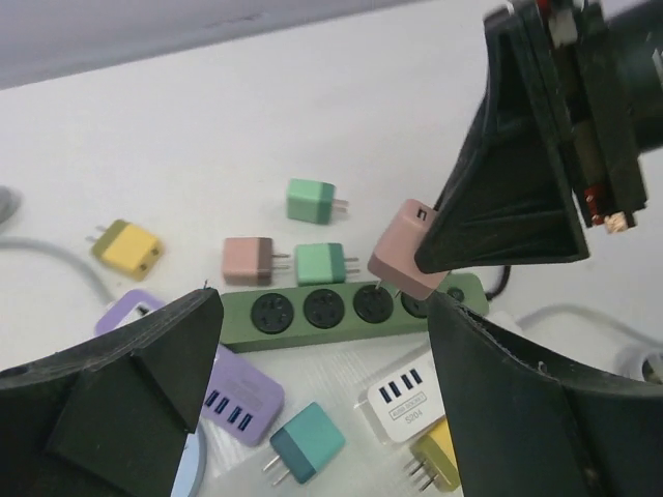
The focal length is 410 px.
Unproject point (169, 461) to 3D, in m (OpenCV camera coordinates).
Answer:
(-0.044, 0.055, 0.105)

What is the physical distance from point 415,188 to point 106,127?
36.0 cm

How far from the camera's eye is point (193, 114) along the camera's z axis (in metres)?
0.48

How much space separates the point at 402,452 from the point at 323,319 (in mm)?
128

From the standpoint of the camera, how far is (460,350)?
0.353 feet

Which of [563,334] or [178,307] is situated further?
[563,334]

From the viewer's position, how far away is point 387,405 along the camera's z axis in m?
0.32

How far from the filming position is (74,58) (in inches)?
20.00

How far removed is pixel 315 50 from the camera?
57.2cm

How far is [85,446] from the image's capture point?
71 mm

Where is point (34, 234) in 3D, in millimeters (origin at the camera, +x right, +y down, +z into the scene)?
(-287, -17, 381)

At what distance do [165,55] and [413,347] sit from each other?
0.49 meters

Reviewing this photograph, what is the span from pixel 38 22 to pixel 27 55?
45 millimetres

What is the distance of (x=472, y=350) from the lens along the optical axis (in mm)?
97

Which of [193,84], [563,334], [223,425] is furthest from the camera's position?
[193,84]

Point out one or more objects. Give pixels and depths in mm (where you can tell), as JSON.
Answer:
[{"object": "green power strip", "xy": [342, 309], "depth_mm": 356}, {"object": "purple strip", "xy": [212, 388]}]

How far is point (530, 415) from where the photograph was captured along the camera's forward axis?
0.222ft
